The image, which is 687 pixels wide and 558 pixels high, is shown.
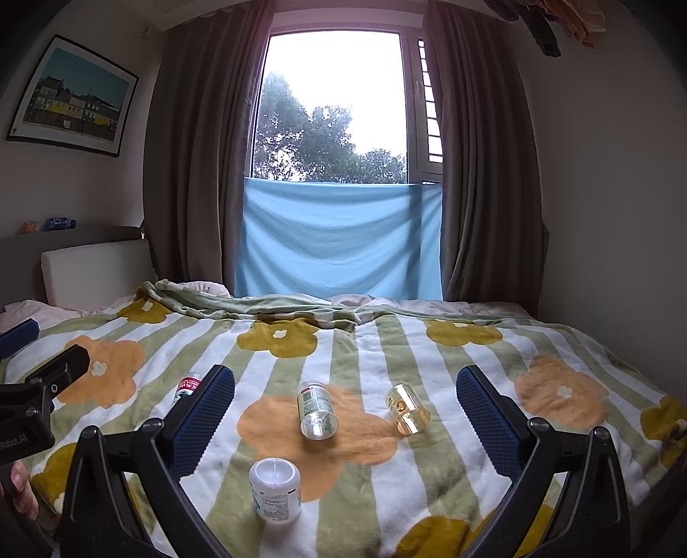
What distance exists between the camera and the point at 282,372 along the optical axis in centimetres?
59.4

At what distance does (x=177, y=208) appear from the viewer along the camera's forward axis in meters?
1.07

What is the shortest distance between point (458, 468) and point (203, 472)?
1.221ft

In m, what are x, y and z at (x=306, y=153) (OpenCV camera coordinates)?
(-0.198, -0.743, 1.261)

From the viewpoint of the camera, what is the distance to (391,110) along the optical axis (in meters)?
1.22

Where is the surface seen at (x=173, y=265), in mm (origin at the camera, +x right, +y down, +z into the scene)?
(-873, -140, 1149)

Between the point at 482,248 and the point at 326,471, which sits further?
the point at 482,248

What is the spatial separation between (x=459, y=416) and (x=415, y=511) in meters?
0.23

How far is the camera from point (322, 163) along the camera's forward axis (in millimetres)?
1278

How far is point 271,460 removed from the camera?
0.27m

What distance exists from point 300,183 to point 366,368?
102.2 centimetres

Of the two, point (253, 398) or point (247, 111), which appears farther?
point (247, 111)

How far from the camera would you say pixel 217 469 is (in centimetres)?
28.9

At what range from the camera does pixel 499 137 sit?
1007mm

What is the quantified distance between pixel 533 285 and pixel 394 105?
49.34 inches

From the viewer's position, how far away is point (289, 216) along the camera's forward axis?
1.29 meters

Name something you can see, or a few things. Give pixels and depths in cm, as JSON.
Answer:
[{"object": "green-labelled cup", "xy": [317, 410], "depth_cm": 38.4}, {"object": "white cup", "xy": [275, 489], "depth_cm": 22.0}, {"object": "flowered blanket", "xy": [429, 464], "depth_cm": 31.9}]

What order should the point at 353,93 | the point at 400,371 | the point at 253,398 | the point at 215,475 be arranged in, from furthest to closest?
the point at 353,93
the point at 400,371
the point at 253,398
the point at 215,475
